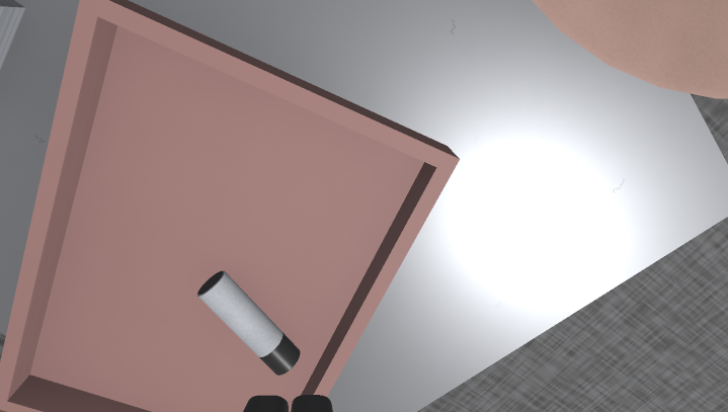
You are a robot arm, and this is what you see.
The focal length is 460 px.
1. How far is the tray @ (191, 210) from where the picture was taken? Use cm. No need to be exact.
~18 centimetres
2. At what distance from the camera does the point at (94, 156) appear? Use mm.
~170 millimetres
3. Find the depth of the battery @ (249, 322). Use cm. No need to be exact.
~19 centimetres
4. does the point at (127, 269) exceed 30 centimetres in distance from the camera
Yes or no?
No
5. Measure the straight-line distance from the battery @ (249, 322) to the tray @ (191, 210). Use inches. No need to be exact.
~2 inches
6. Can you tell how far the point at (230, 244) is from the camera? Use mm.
~187 millimetres
